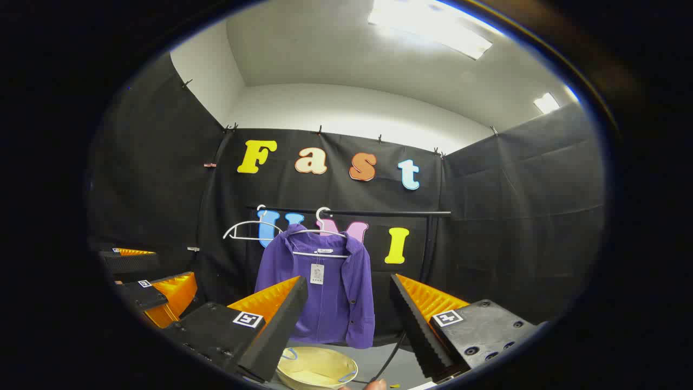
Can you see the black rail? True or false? True
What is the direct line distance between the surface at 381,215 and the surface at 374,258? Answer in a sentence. Taking depth into account, the surface at 381,215 and the surface at 374,258 are 71.7 cm apart.
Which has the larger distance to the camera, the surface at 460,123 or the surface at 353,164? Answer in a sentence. Between the surface at 460,123 and the surface at 353,164, the object deeper in the scene is the surface at 460,123.
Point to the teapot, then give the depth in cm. This image doesn't seem to have a teapot in it.
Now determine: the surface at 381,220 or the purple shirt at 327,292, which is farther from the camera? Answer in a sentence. Measured from the camera, the farther of the surface at 381,220 and the purple shirt at 327,292 is the surface at 381,220.
